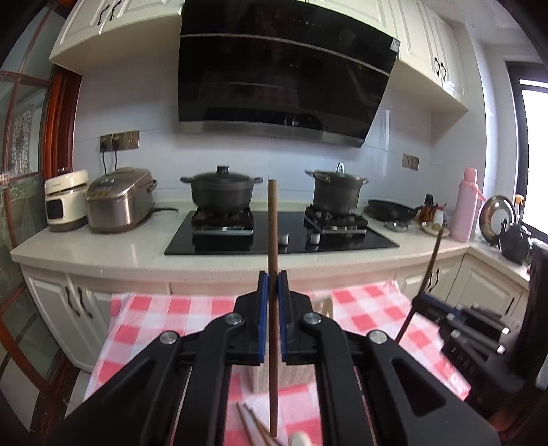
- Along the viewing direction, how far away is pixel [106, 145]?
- It's about 79.3 centimeters away.
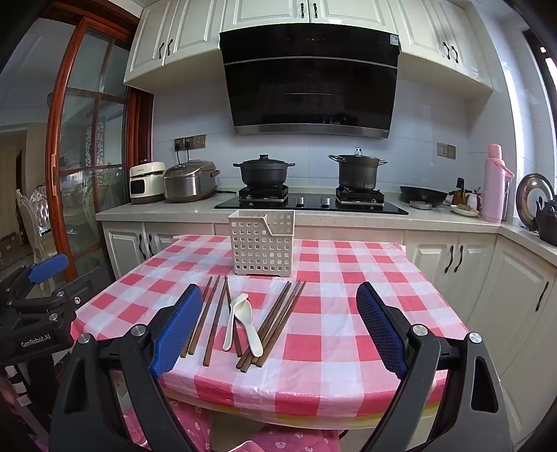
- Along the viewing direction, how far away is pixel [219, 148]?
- It's about 129.8 centimeters away.
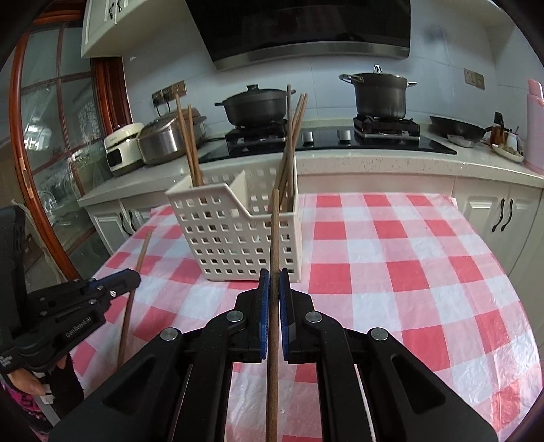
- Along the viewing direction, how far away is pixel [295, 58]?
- It's about 76.2 centimeters away.
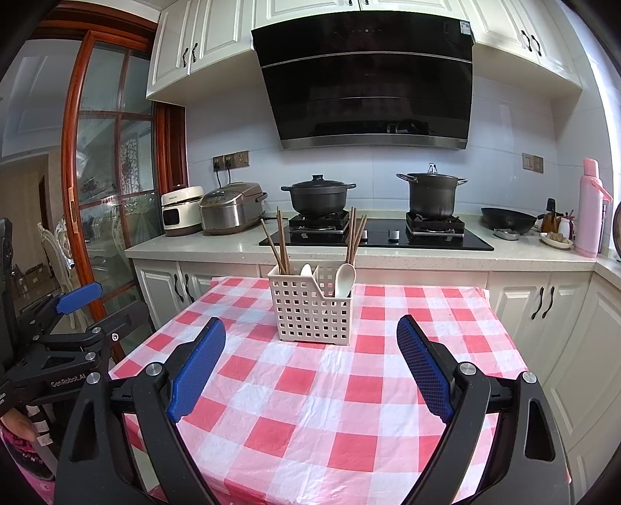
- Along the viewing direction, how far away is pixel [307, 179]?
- It's about 122.0 centimeters away.
